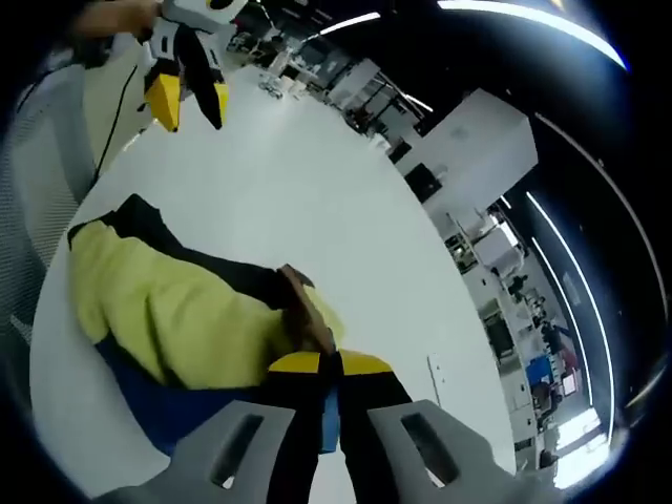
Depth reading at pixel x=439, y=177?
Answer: 2.45 m
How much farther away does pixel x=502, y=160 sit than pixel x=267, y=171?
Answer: 1.69 m
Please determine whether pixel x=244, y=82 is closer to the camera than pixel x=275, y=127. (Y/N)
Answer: N
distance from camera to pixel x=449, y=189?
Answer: 2.39 m
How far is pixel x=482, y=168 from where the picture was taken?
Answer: 2.17 m
